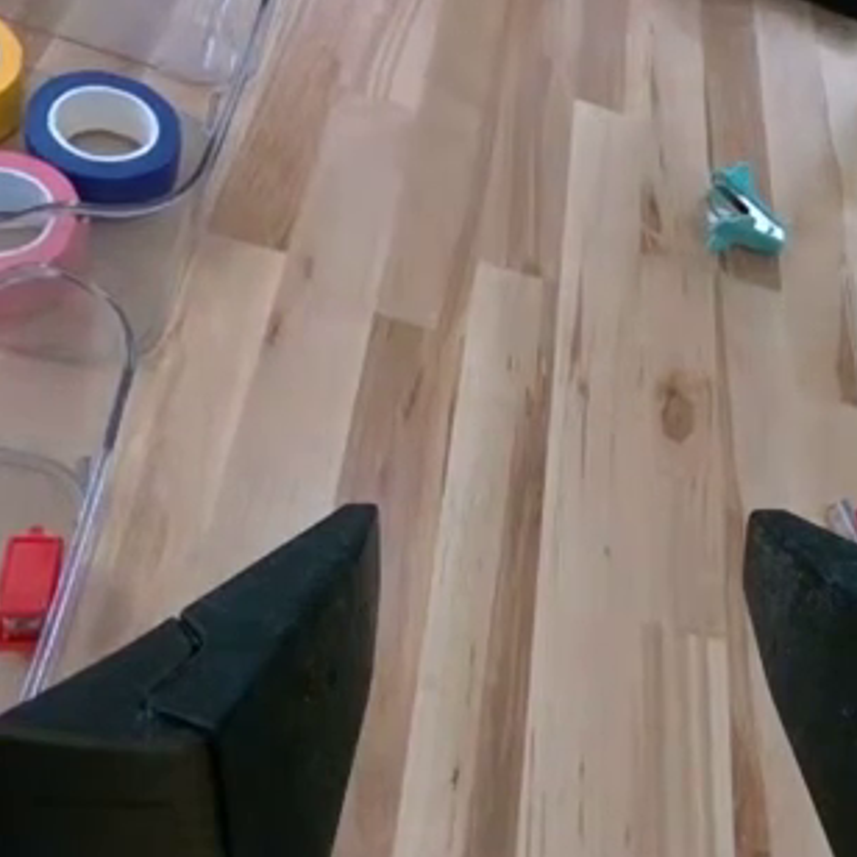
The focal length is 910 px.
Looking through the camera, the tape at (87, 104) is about 39 cm away.
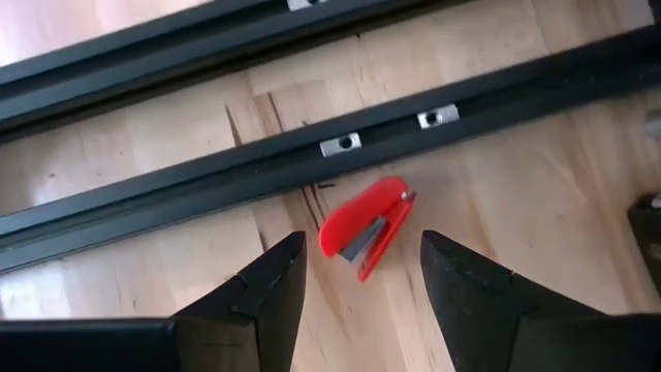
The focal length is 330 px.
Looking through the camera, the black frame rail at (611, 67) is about 12 cm away.
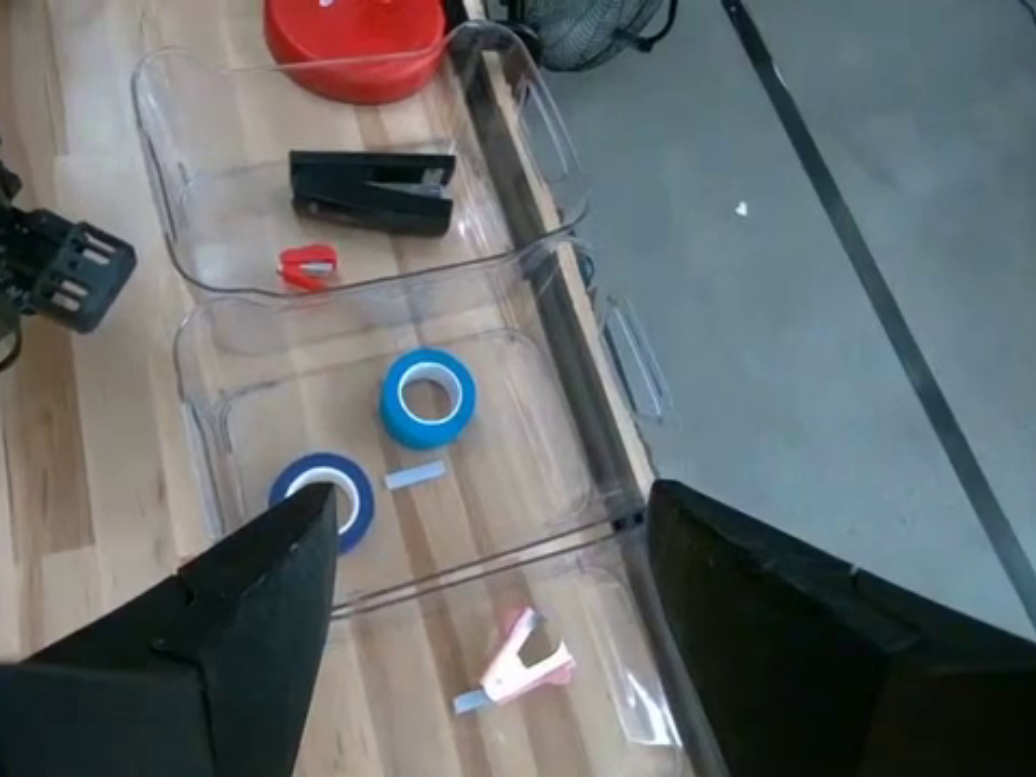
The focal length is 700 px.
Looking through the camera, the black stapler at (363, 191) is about 49 cm away.
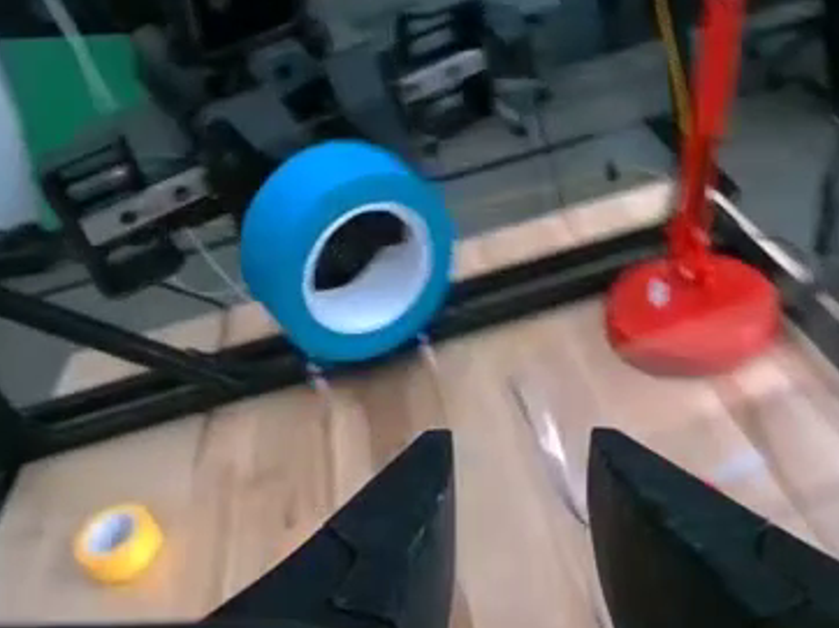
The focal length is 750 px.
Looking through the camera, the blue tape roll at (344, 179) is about 20 cm away.
